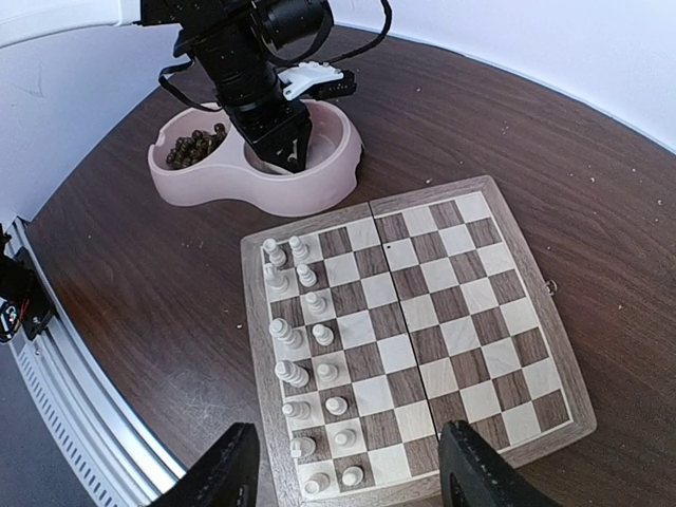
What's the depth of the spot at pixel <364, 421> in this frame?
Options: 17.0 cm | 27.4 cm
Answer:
27.4 cm
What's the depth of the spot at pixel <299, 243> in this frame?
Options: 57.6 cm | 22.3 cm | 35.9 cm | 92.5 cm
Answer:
35.9 cm
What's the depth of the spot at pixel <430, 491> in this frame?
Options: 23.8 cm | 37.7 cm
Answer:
23.8 cm
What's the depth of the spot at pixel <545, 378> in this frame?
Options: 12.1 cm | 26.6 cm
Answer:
26.6 cm
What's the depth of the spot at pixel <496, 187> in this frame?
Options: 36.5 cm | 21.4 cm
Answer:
36.5 cm
